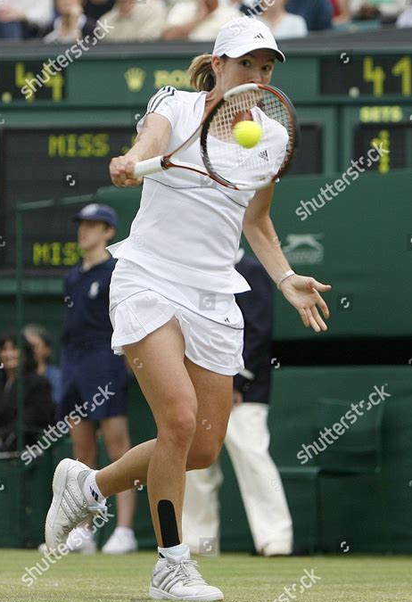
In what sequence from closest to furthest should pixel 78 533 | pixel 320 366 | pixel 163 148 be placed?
pixel 163 148
pixel 78 533
pixel 320 366

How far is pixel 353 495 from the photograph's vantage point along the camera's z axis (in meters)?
8.74

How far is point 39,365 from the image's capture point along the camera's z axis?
1012 centimetres

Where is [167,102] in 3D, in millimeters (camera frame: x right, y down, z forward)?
(-134, -686, 4872)

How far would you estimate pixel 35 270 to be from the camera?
32.5 ft

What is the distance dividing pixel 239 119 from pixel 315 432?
13.4 feet

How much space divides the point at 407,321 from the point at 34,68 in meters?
3.26

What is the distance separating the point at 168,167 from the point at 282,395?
451 centimetres

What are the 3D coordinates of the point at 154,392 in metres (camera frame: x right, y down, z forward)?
(-0.17, 0.30, 4.69)

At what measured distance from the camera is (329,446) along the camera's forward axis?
8639mm

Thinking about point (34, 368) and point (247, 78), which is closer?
point (247, 78)

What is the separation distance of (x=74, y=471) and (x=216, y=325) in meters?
0.84

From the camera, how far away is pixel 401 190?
853cm

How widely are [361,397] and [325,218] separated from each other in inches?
44.4

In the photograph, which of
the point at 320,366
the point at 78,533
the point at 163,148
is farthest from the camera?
the point at 320,366

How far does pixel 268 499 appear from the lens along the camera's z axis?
8.09 metres

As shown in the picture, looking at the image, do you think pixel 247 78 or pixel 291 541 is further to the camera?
pixel 291 541

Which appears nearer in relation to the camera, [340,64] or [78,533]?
[78,533]

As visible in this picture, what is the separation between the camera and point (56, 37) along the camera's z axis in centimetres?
1140

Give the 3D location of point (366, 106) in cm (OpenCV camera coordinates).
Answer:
(110, -133, 967)

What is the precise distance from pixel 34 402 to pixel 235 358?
16.0 ft

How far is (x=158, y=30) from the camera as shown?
440 inches

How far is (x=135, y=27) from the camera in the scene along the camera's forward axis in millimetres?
11221
